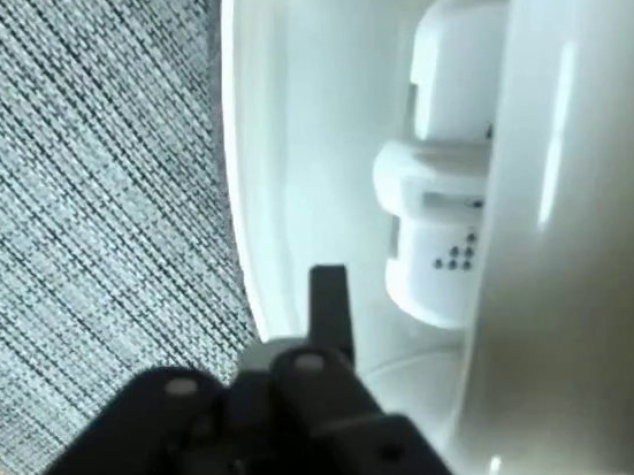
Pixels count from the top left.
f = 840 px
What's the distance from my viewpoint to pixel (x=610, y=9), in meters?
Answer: 0.095 m, roughly.
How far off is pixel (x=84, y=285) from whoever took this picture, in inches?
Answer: Its depth is about 9.8 in.
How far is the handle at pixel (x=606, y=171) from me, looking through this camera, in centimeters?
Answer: Maybe 10.3 cm.
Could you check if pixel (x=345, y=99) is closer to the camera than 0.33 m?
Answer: Yes.
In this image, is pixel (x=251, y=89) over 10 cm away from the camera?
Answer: Yes.
